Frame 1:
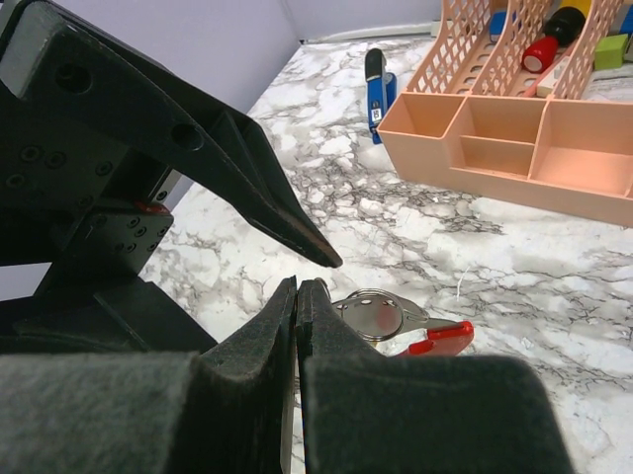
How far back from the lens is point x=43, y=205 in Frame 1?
about 12.8 cm
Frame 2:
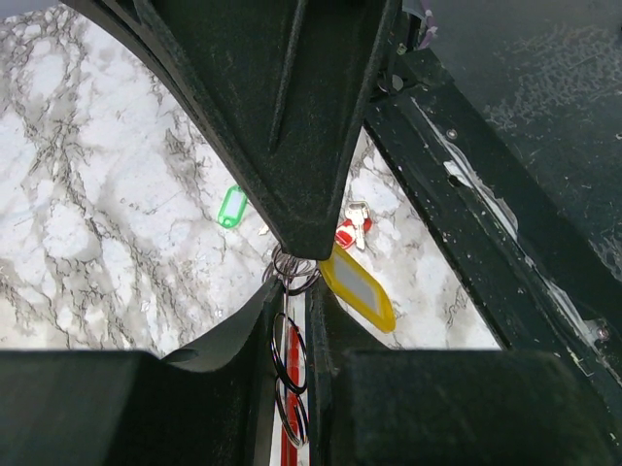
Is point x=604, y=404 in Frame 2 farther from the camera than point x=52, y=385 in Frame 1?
yes
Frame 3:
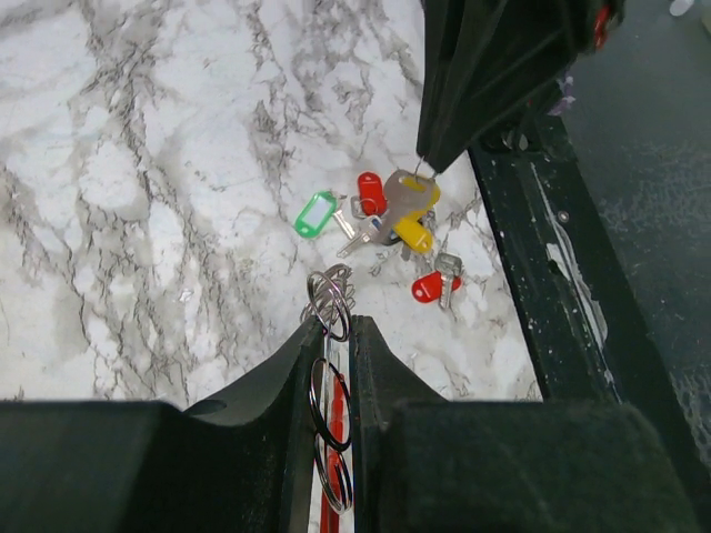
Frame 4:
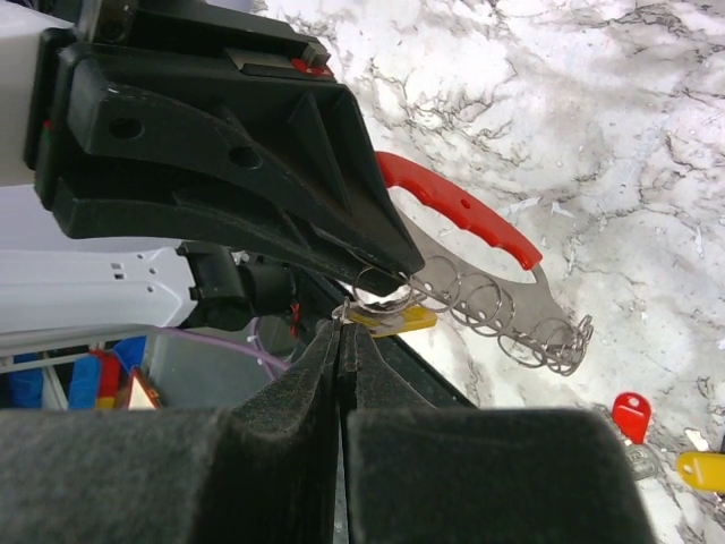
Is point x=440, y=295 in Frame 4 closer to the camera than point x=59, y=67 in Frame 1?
no
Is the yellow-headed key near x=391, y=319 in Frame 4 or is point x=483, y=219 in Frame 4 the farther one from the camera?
point x=483, y=219 in Frame 4
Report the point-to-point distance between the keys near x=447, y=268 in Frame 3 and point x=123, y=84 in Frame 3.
about 33.5 cm
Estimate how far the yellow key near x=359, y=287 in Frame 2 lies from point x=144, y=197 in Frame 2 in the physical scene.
about 32.1 cm
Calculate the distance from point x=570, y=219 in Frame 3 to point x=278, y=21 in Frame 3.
about 37.4 cm
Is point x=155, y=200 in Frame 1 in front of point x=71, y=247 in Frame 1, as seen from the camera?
no
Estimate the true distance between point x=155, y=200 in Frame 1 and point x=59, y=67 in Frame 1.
about 9.7 cm
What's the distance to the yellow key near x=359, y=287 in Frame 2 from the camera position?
about 14.6 cm
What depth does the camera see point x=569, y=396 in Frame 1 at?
about 30.9 cm
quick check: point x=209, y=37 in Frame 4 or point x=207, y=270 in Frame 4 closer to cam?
point x=209, y=37 in Frame 4
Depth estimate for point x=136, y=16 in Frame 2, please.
about 8.4 cm
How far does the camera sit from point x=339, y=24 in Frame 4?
about 46.6 cm
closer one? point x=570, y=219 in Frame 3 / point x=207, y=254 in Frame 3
point x=207, y=254 in Frame 3
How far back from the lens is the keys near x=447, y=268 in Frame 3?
about 38.4 cm
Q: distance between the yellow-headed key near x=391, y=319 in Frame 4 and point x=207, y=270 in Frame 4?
about 31.1 cm
